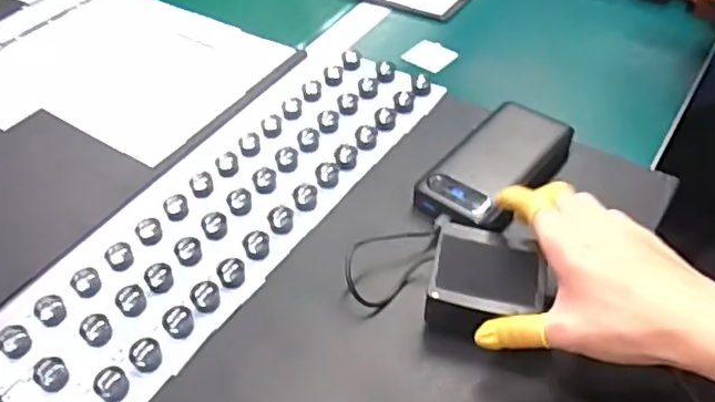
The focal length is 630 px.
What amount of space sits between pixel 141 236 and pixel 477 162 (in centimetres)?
29.7

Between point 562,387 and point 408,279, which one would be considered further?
point 562,387

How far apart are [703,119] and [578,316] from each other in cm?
63.8

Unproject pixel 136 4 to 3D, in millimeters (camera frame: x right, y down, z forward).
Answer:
(-291, -258, 813)

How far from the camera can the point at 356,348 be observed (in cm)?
47.4

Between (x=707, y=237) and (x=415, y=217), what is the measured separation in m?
0.563

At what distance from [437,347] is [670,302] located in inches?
6.40

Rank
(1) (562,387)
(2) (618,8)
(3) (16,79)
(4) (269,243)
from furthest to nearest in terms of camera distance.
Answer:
(1) (562,387)
(2) (618,8)
(3) (16,79)
(4) (269,243)

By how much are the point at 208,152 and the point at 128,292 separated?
17.3cm

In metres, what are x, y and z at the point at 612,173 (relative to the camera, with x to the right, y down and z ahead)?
(0.227, -0.025, 0.593)

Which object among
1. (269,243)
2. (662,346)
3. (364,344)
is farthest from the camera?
(269,243)

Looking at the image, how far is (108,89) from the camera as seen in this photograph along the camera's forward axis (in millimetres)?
700

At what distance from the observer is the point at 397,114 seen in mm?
638

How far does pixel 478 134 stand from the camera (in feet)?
1.933

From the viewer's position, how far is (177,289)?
0.500 meters

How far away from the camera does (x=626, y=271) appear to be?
0.379 metres

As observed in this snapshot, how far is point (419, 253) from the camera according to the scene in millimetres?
512

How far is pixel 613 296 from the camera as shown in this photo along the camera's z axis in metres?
0.377

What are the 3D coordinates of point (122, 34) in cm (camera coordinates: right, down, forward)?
(-29.4, -20.8, 77.1)

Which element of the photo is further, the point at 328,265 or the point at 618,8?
the point at 618,8

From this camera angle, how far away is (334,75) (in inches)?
26.65

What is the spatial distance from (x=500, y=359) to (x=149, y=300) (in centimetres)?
26.6

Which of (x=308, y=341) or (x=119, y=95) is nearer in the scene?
(x=308, y=341)
